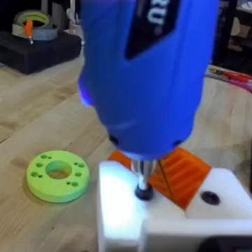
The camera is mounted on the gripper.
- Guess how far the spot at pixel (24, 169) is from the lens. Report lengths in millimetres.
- ~365 millimetres.
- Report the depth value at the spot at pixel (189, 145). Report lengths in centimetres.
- ~51.0 centimetres.
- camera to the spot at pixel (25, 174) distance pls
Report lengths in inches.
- ~14.0 inches.
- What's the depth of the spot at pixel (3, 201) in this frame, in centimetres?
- ~31.2 centimetres.
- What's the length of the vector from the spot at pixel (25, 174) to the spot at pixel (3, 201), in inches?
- ~2.1 inches.
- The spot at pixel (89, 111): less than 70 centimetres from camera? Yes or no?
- Yes.
